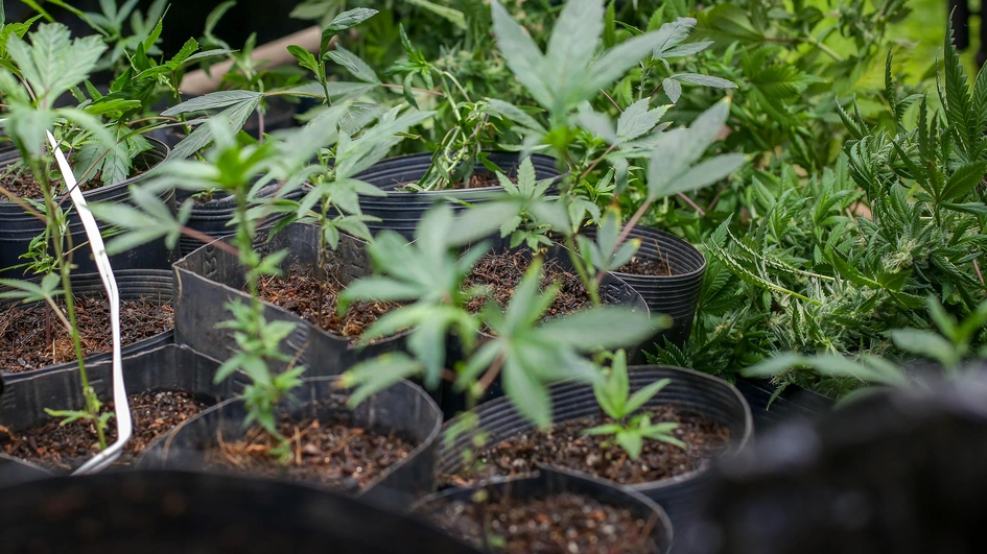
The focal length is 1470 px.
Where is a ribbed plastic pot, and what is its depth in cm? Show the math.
Position in the image: (586, 405)
Edges: (446, 428), (752, 426)
Apparent span = sqrt((752 - 446)^2 + (428 - 426)^2) = 306 px
Real span ≈ 17.2 cm
Depth = focal length * real span / apparent span = 1470 * 17.2 / 306 = 82.6 cm
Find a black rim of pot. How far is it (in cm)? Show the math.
Position in the image: (313, 395)
Edges: (145, 451), (441, 428)
Apparent span = sqrt((441 - 145)^2 + (451 - 428)^2) = 297 px
Real span ≈ 16.3 cm
Depth = focal length * real span / apparent span = 1470 * 16.3 / 297 = 80.7 cm
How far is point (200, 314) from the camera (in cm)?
91.0
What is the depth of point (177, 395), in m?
0.920
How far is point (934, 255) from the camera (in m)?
0.971
